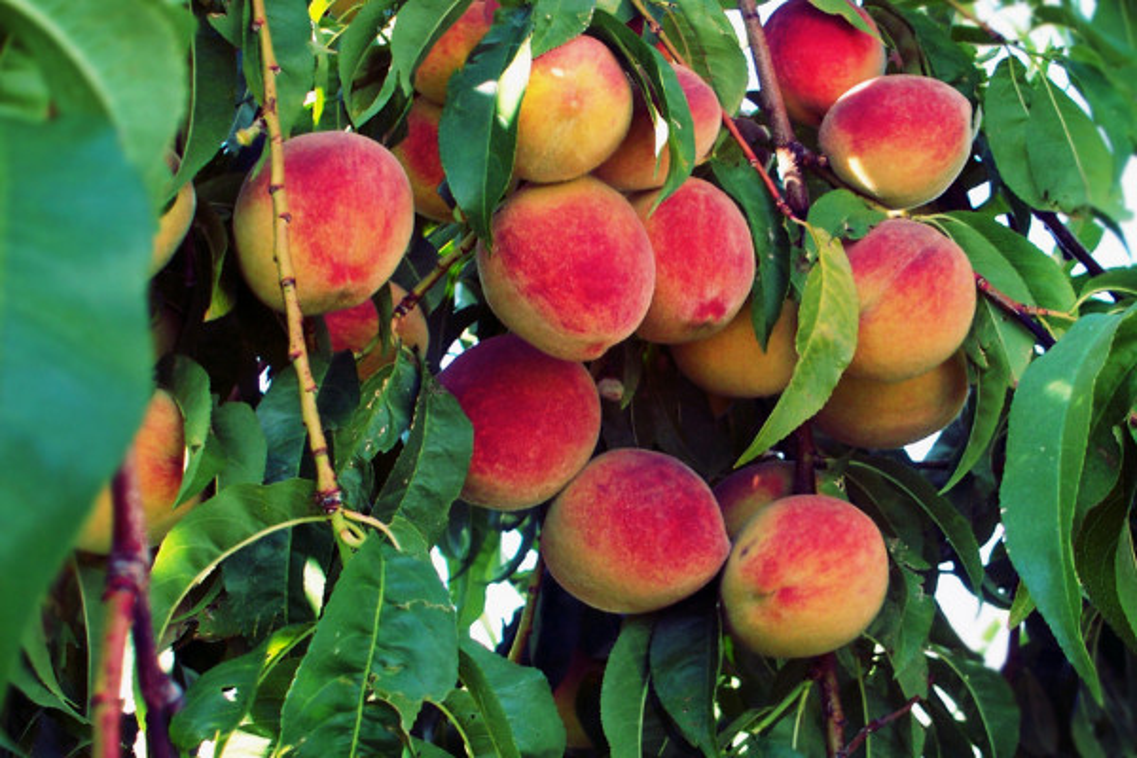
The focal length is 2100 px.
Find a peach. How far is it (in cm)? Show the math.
Position in the image: (633, 533)
Edges: (541, 544), (721, 522)
Size in pixels = √((721 - 541)² + (544 - 522)²) = 181 px
True size ≈ 7.6 cm
Distance from the camera = focal length × true size / size in pixels = 2100 × 7.6 / 181 = 88.2 cm
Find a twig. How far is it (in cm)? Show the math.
Position in the image: (1016, 311)
Edges: (976, 277), (1052, 343)
Size in pixels = √((1052 - 976)² + (343 - 277)²) = 101 px
True size ≈ 4.2 cm
Distance from the camera = focal length × true size / size in pixels = 2100 × 4.2 / 101 = 87.3 cm
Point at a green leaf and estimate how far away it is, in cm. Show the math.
Position in the image: (1052, 478)
Edges: (1082, 319), (1094, 694)
Size in pixels = √((1094 - 1082)² + (694 - 319)²) = 375 px
True size ≈ 12.5 cm
Distance from the camera = focal length × true size / size in pixels = 2100 × 12.5 / 375 = 70.0 cm
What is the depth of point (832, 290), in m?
0.832
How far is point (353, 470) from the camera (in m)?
0.795
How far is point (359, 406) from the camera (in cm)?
81.1
